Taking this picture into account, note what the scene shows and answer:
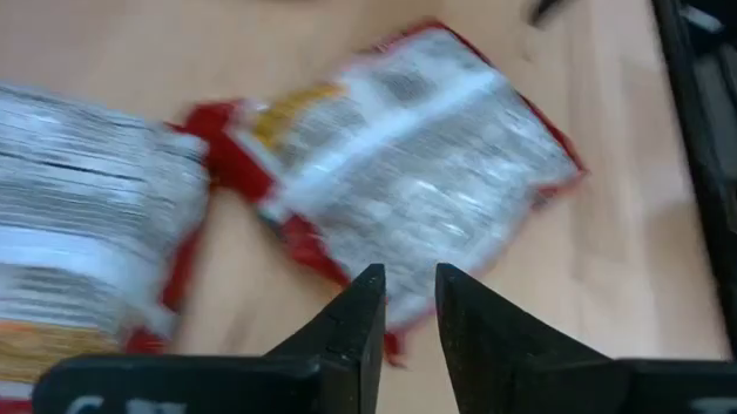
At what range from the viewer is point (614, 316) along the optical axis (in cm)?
18.2

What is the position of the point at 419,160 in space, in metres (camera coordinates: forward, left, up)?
(0.141, -0.019, 0.017)

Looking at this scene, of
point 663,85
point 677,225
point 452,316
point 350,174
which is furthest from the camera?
point 663,85

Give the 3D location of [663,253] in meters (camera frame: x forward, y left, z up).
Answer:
(0.211, -0.168, -0.027)

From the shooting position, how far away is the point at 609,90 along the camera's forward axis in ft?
0.87

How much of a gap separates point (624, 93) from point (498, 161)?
0.19 m

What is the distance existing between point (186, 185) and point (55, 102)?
0.147 feet

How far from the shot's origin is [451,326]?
87 millimetres

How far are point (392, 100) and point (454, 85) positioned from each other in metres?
0.03

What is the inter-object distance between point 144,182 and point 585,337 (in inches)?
7.52

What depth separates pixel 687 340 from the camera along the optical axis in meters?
0.19

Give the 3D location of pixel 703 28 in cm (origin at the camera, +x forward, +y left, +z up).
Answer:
(52.1, -46.5, 24.8)

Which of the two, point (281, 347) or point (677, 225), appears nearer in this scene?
point (281, 347)

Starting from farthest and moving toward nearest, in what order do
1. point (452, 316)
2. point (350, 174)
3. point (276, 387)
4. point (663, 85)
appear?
point (663, 85) > point (350, 174) > point (452, 316) > point (276, 387)

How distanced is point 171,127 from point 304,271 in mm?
72

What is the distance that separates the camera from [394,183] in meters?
0.14

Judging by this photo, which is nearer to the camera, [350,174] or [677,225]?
[350,174]

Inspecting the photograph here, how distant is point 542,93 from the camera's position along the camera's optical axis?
9.50 inches

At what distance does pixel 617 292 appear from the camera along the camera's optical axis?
0.19 metres

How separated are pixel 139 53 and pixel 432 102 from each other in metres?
0.13

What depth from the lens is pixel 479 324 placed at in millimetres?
71

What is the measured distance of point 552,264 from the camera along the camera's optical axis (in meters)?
0.18

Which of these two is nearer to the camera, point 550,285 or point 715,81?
point 550,285
